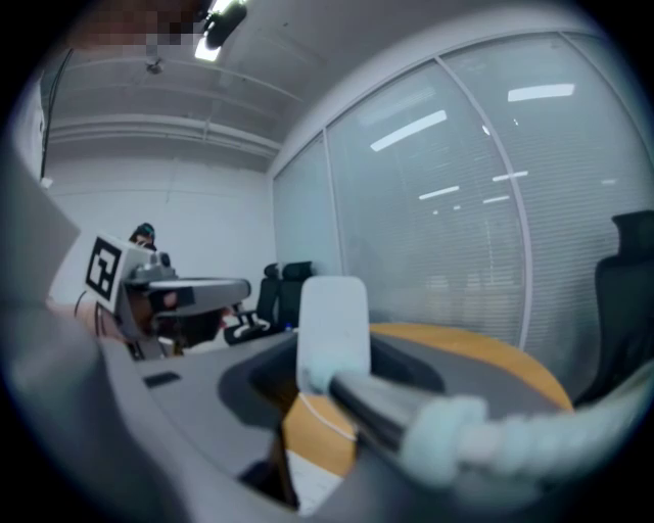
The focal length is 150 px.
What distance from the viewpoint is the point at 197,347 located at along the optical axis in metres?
1.350

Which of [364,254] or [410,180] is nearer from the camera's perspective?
[410,180]

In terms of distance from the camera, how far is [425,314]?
729mm

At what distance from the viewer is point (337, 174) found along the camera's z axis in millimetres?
1126

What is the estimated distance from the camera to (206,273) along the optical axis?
1522 millimetres

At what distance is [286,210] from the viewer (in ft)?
5.558

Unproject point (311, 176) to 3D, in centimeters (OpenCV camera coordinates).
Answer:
(-18.6, -77.5, 135.8)

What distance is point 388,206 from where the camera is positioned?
857 mm

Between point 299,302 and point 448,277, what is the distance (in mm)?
1107

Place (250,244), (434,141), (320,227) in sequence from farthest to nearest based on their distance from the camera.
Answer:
(250,244)
(320,227)
(434,141)

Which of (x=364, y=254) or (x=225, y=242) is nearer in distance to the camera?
(x=364, y=254)

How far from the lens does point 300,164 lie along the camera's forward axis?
1.466 metres

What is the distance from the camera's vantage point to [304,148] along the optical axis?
141.9 centimetres

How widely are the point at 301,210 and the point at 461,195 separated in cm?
129.7

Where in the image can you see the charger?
(332, 317)

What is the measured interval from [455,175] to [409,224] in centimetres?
34.9

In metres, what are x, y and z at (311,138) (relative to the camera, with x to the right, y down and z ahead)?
(-0.196, -1.193, 1.308)

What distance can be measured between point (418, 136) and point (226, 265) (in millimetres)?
2193
